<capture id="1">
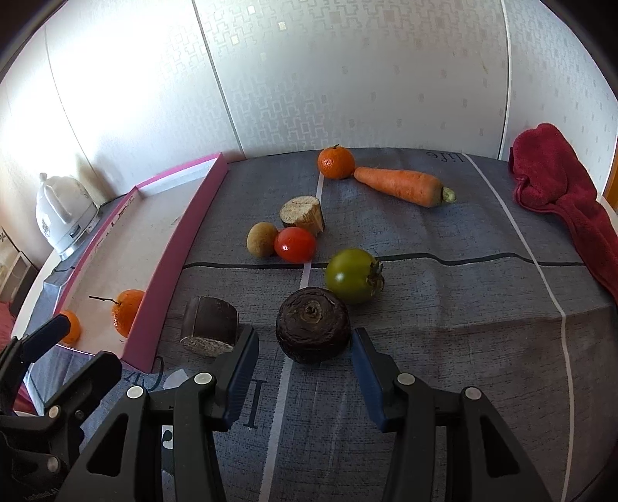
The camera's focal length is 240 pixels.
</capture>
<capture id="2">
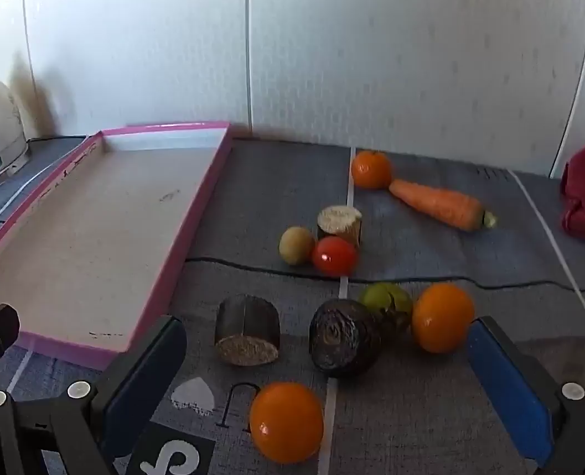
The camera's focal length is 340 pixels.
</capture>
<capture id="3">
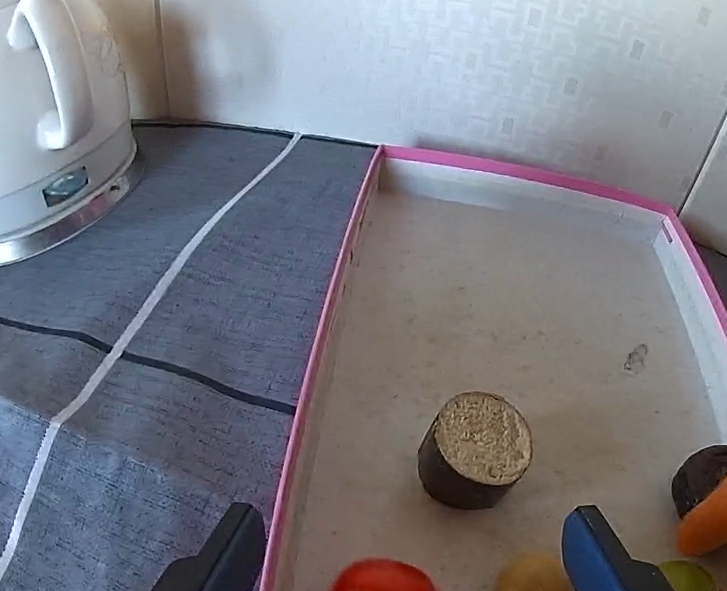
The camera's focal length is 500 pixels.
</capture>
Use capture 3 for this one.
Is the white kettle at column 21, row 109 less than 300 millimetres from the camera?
yes
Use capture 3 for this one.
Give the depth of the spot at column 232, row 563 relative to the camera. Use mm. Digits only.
86
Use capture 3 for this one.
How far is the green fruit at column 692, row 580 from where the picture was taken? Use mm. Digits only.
111
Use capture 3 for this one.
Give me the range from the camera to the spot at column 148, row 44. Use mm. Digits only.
328
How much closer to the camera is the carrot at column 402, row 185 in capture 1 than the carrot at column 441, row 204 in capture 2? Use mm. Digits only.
78
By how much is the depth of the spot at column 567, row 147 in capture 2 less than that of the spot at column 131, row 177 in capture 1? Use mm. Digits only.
51
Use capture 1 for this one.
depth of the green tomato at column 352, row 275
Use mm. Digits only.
125
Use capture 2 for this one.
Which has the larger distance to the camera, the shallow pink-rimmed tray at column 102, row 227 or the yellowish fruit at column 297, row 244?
shallow pink-rimmed tray
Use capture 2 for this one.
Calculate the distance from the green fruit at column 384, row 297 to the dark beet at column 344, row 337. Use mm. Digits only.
33
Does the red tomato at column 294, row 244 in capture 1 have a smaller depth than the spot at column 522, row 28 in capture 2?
yes
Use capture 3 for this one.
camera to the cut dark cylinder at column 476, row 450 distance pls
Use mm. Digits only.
148
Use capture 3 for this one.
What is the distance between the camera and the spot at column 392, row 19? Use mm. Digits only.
277
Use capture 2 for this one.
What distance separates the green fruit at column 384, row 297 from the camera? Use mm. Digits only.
178
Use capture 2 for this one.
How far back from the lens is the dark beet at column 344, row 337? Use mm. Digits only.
163
